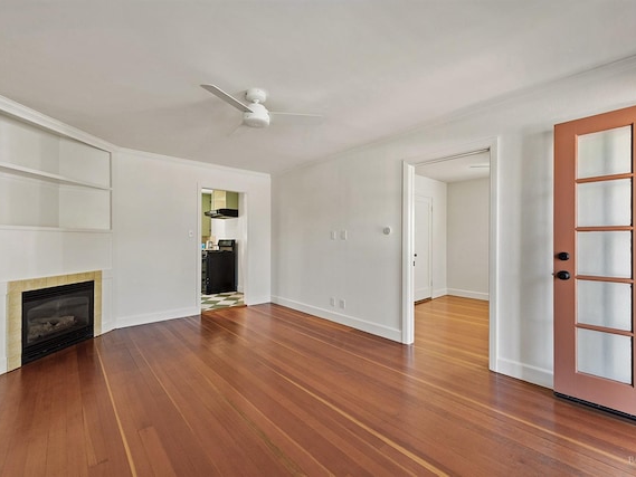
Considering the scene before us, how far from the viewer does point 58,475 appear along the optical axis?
1521mm

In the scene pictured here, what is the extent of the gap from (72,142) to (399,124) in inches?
157

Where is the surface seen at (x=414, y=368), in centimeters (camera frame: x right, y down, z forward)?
(93, 126, 291)

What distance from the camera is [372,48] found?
1951 mm

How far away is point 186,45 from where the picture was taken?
6.14ft

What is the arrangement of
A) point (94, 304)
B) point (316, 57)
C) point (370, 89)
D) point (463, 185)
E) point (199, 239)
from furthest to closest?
point (463, 185) > point (199, 239) > point (94, 304) > point (370, 89) > point (316, 57)

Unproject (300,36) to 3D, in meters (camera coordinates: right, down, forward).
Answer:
(-0.11, -1.25, 1.82)

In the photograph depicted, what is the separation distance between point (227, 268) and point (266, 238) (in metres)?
1.62

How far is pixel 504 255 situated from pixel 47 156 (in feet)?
16.6

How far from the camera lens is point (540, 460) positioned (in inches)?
67.2

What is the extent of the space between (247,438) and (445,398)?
1532 millimetres

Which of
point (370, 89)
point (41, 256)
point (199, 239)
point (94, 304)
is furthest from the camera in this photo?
point (199, 239)

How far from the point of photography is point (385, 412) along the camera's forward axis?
2147 mm

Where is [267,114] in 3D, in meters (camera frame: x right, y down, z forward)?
(-0.43, -1.06, 2.52)

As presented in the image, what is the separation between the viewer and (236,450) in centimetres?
174

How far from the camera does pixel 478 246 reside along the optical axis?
243 inches

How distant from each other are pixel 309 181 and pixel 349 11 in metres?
3.35

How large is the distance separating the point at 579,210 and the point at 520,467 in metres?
1.88

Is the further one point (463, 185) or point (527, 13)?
point (463, 185)

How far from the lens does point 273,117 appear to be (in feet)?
9.44

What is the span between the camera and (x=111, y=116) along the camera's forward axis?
2994 millimetres

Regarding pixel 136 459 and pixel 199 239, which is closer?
pixel 136 459

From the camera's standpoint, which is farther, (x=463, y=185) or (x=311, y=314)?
(x=463, y=185)
